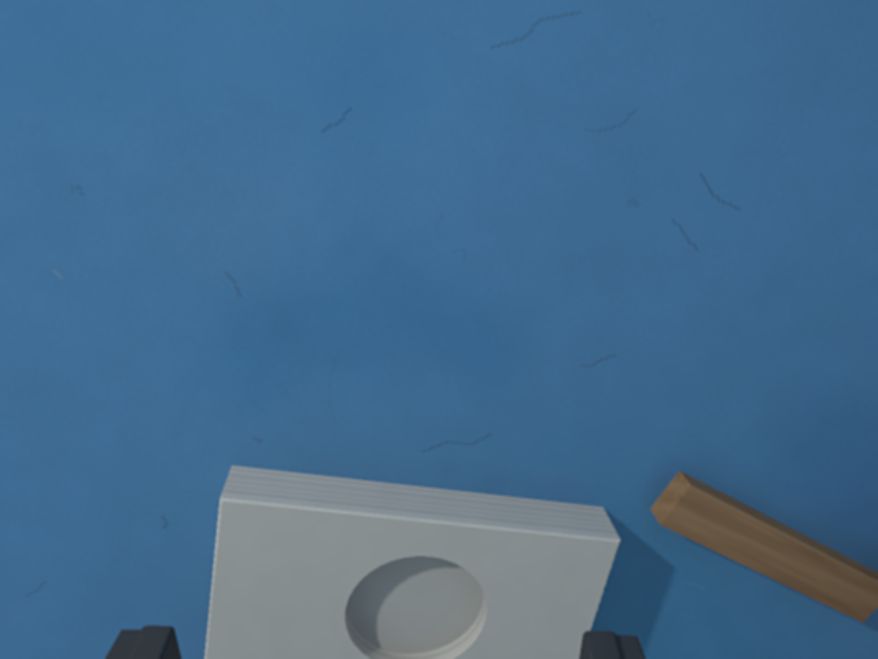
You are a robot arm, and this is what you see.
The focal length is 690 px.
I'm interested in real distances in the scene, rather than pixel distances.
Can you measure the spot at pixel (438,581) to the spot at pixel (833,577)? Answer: 116 mm
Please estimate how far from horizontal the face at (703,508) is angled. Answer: 0 degrees
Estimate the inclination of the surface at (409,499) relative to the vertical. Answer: 0 degrees
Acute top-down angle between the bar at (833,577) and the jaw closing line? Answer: 30 degrees
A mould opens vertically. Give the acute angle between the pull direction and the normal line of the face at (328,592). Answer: 0 degrees
